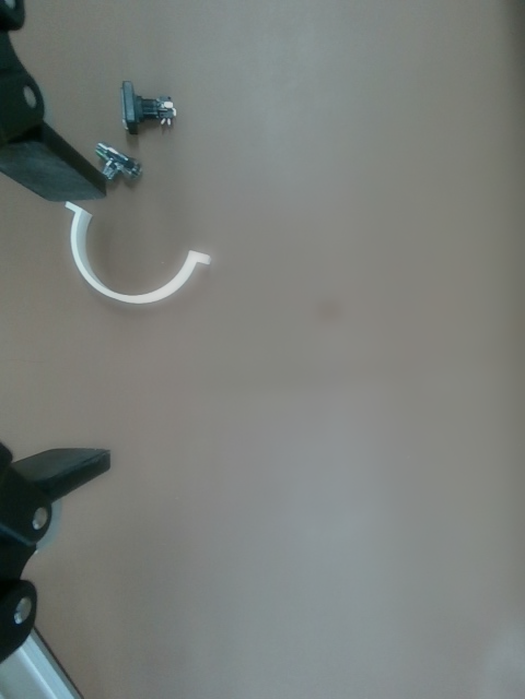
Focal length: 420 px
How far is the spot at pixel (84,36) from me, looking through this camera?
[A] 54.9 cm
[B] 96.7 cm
A

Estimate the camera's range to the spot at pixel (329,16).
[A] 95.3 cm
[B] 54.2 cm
B

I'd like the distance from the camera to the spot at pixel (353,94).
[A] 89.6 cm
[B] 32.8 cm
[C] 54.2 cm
C

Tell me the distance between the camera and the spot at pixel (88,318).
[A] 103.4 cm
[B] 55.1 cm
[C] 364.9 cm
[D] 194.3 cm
B

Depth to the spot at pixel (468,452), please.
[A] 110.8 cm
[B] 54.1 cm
B

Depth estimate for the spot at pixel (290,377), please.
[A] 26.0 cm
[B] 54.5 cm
B

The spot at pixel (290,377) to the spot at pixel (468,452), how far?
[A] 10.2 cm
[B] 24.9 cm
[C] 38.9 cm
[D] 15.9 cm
B

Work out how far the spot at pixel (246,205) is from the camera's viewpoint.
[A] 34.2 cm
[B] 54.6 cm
B

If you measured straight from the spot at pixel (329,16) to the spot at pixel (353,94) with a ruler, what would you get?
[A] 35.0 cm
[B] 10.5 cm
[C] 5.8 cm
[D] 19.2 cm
B

